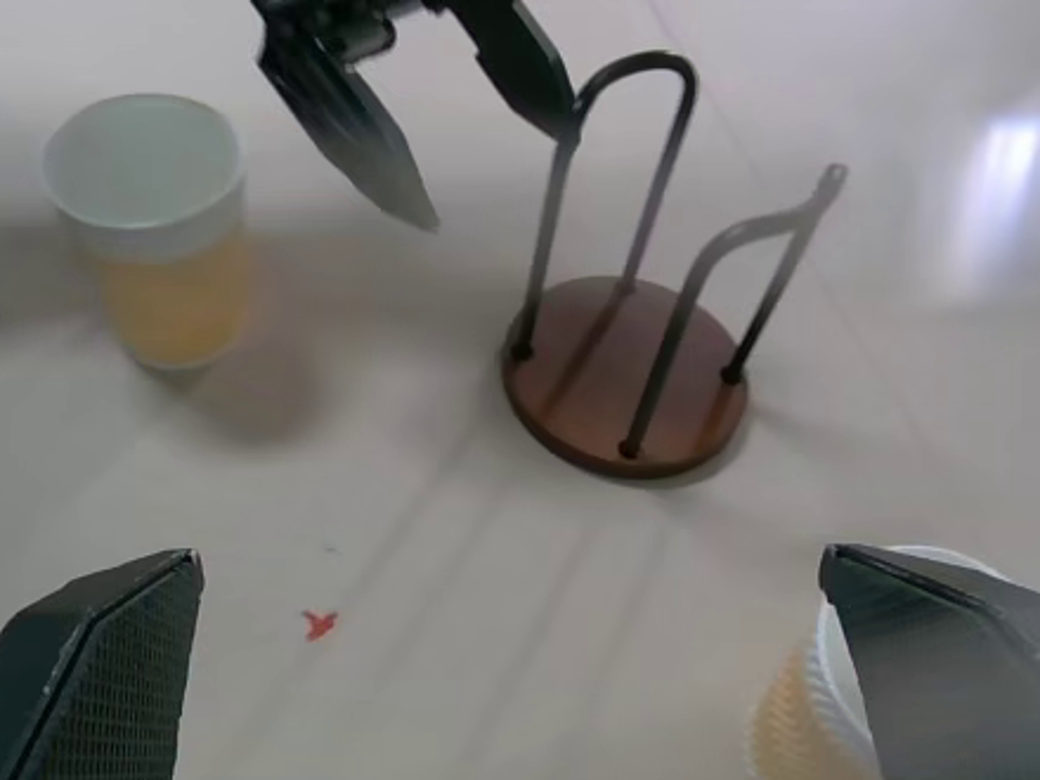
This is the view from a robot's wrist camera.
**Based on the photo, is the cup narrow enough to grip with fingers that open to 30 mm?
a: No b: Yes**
a: No

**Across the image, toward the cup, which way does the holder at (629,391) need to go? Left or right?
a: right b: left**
b: left

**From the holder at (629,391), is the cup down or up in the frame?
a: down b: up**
b: up

